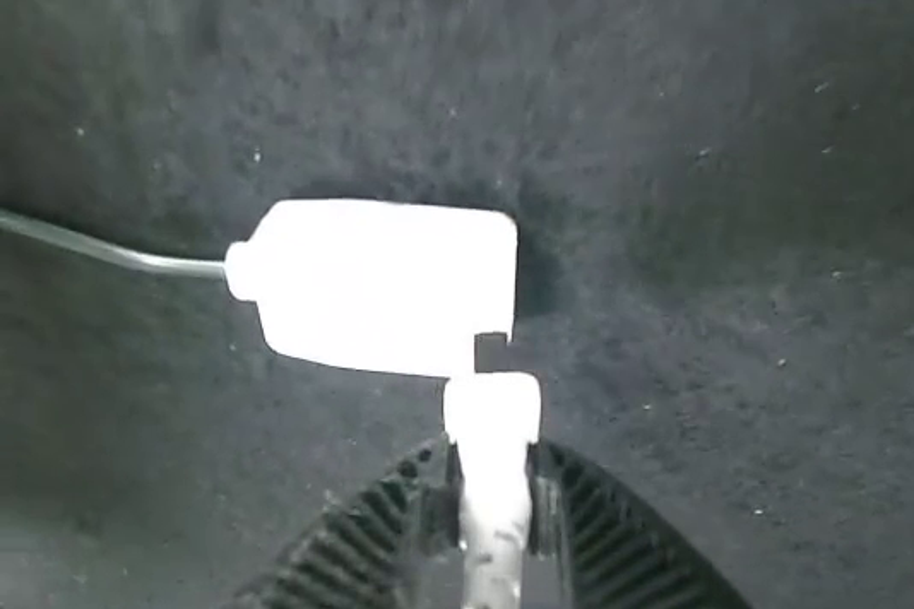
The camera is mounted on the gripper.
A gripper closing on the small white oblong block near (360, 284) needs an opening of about 33 mm.
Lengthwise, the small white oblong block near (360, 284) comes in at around 56 mm.
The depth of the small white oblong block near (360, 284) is 144 mm.
